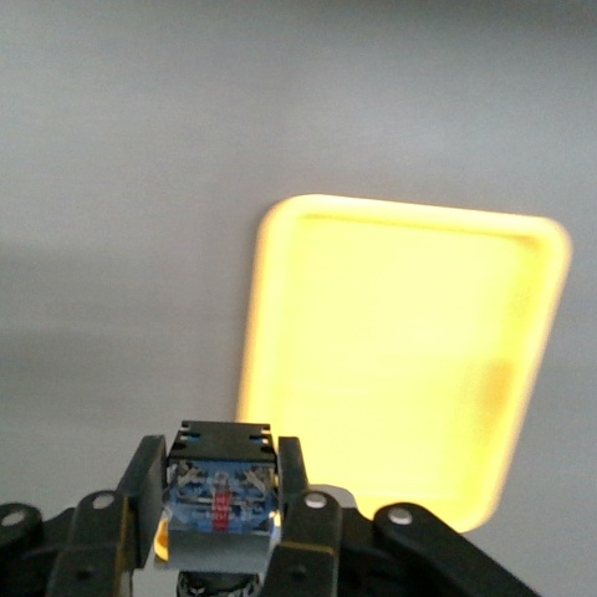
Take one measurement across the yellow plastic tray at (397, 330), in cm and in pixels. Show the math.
Real size ≈ 27.3 cm
Opposite edges: (246, 344), (533, 378)
Apparent size = √((533 − 246)² + (378 − 344)²) = 289 px
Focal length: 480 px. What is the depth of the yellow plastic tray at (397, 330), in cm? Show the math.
Depth = focal length × real size ÷ apparent size = 480 × 27.3 ÷ 289 = 45.3 cm
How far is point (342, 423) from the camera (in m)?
0.49
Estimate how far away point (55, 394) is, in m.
0.47
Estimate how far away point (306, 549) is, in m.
0.09
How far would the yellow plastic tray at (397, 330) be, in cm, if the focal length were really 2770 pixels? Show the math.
Depth = focal length × real size ÷ apparent size = 2770 × 27.3 ÷ 289 = 261.7 cm
